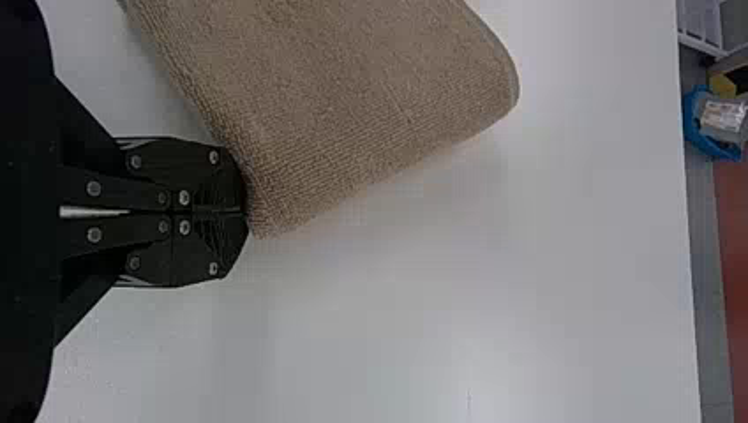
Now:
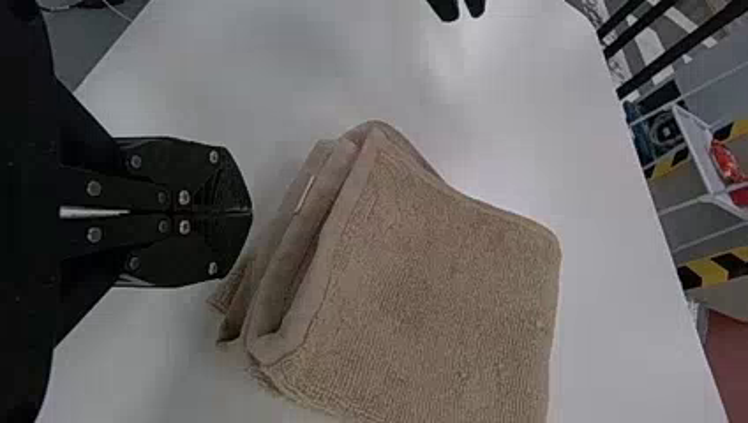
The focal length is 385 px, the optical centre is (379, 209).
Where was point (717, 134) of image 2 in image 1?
out of view
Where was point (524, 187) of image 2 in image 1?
out of view
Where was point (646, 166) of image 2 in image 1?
out of view
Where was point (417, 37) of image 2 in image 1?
out of view
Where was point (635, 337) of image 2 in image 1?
[594, 41]
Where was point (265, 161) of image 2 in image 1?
out of view
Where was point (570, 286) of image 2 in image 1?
out of view
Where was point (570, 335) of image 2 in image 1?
[509, 28]
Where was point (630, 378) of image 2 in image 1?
[575, 77]
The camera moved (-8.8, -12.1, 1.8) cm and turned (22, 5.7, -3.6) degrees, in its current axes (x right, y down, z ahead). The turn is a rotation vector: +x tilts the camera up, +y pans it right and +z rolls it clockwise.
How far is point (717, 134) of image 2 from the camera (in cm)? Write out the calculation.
Match in image 1: out of view, so can't triangulate
Depth by eye ~ 195.6 cm
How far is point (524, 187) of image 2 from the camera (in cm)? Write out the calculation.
Match in image 1: out of view, so can't triangulate
Depth by eye ~ 39.2 cm
